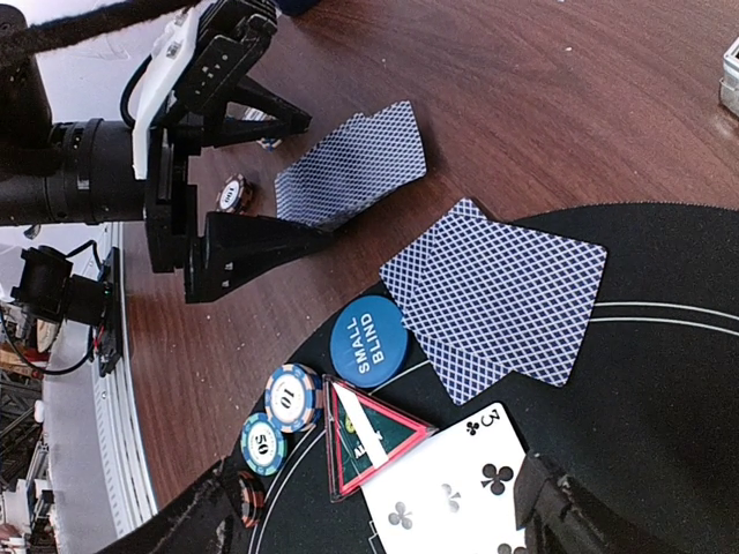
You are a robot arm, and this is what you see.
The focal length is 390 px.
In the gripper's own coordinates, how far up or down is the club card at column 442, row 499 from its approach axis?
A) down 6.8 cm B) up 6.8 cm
A
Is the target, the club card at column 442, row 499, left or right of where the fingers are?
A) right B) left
A
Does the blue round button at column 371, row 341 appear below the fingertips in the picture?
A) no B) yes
A
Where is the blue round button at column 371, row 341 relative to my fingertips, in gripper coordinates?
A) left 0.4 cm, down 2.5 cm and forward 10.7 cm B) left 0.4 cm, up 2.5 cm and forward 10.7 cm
A
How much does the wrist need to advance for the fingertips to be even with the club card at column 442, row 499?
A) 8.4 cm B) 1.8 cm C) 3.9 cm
C
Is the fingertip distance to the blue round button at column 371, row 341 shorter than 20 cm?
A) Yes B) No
A
